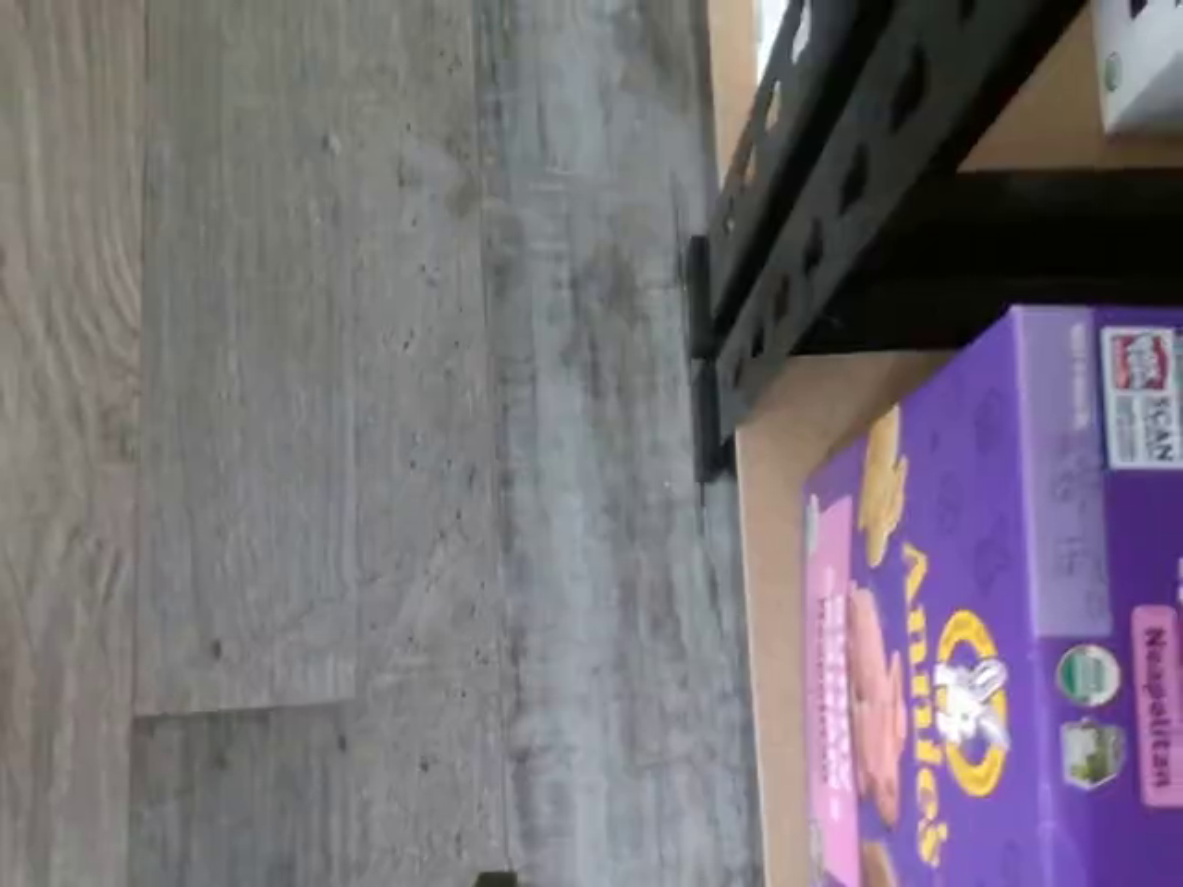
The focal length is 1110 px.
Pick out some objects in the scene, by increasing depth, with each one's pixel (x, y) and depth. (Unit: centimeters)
1. purple cracker box: [995, 570]; 20.1 cm
2. black metal shelf: [882, 243]; 23.5 cm

